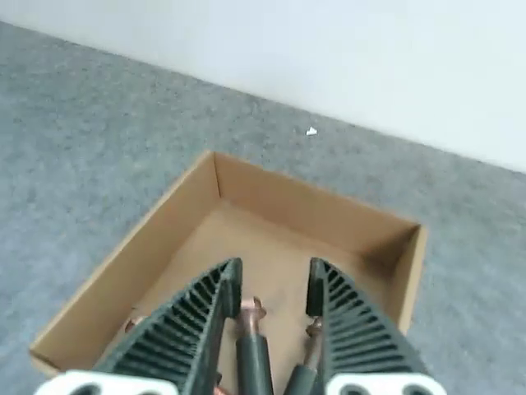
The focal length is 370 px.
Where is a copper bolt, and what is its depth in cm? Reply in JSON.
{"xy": [252, 312], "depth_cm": 22.2}
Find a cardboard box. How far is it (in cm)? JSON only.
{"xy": [228, 209], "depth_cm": 28.8}
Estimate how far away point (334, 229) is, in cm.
25.6
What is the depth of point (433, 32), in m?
0.291
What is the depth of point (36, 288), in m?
0.242
